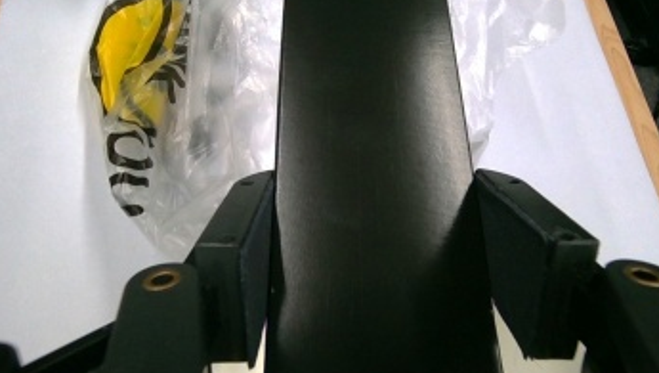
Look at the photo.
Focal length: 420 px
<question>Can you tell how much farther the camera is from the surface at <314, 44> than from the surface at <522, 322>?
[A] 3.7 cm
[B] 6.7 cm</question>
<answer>A</answer>
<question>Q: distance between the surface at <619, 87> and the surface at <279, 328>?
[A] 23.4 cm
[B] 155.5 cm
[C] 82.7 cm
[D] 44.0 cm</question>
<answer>D</answer>
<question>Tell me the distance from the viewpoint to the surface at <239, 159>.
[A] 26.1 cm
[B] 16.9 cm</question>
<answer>A</answer>
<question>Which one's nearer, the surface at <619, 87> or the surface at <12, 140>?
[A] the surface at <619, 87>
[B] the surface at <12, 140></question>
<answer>B</answer>
